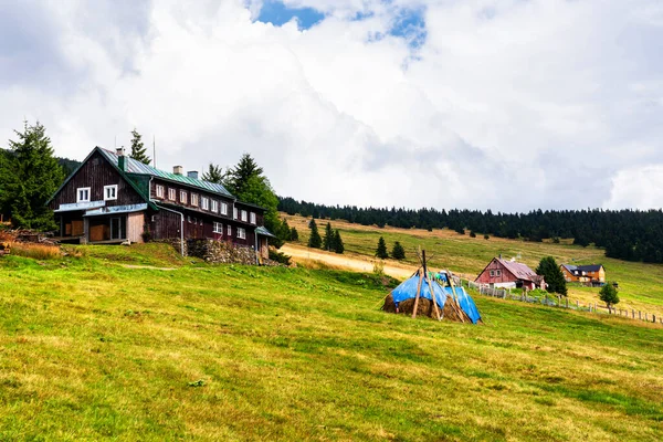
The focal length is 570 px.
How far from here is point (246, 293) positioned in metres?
33.6

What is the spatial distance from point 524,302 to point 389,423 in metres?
58.6

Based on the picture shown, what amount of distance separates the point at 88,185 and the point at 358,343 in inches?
1759

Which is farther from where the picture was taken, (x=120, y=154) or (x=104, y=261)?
(x=120, y=154)

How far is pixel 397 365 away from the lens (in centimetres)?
2012

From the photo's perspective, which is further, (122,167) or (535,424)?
(122,167)

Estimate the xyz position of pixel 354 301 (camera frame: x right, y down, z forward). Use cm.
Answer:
(168, 596, 4266)

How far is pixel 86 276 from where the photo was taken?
29.5 m

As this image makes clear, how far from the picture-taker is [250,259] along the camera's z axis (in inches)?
2452

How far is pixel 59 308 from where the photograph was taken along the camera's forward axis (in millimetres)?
20062

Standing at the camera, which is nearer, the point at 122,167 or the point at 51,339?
the point at 51,339

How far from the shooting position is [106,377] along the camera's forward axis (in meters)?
13.3

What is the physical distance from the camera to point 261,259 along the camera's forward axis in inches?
2613

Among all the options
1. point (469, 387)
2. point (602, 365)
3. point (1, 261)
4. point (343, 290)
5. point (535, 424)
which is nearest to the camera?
point (535, 424)

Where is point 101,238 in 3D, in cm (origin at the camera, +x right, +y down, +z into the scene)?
(-2259, 168, 5625)

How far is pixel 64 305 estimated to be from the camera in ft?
68.4

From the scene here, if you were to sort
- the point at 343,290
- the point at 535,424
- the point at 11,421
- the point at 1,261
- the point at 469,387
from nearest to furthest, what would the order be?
the point at 11,421, the point at 535,424, the point at 469,387, the point at 1,261, the point at 343,290

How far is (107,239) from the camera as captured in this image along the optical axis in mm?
55906

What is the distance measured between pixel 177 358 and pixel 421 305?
2244cm

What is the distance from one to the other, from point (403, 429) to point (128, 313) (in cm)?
1249

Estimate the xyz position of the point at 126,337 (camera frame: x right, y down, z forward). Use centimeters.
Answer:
(-631, 359, 1767)

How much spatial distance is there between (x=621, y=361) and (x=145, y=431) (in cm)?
2303

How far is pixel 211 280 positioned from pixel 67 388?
87.2 feet
